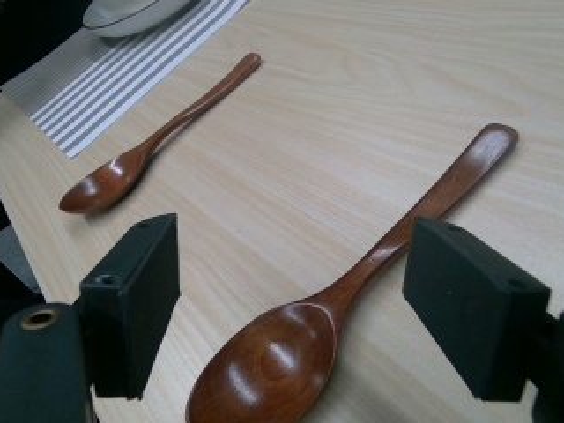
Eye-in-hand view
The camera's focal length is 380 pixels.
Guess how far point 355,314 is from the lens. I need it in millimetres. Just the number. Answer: 157
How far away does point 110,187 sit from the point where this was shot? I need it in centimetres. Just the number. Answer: 25.4
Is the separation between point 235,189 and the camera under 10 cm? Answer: No.
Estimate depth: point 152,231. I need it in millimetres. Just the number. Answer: 88
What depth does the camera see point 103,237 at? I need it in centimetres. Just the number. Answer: 24.1
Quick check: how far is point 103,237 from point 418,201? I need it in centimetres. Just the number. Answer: 19.0
